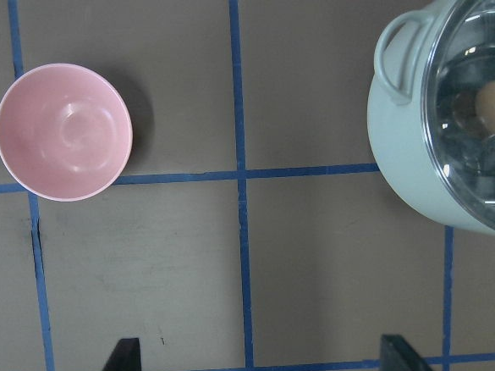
Question: What's the spacing between the jaw tips and the pot seen at <431, 93>, in metres? Tell me briefly.
Answer: About 0.254 meters.

Question: Need the left-right offset of the lid seen at <458, 101> wrt the fingertips. (in metres) Tell me briefly.
Answer: 0.225 meters right, approximately.

Question: Question for the scene: gripper goes 0.12 meters ahead in its facing direction — is the lid seen at <458, 101> still beyond it? (yes/no)
Answer: Yes.

Question: In the wrist-mounted camera's picture, how far above or below the tool's aim does the lid seen at <458, 101> appear, in metres? Tell me briefly.
Answer: Moving 0.137 meters up aligns it.

